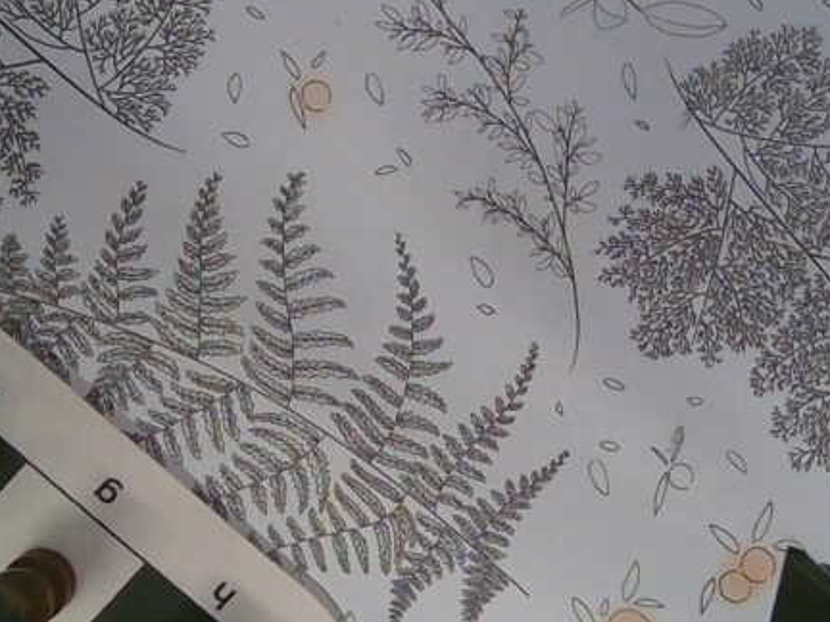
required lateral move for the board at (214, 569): left
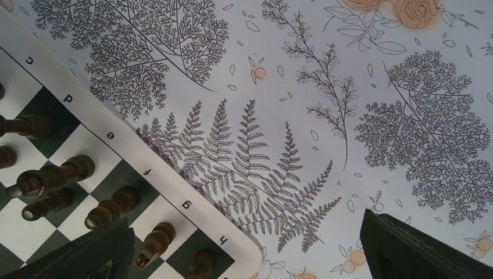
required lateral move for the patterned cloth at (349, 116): right
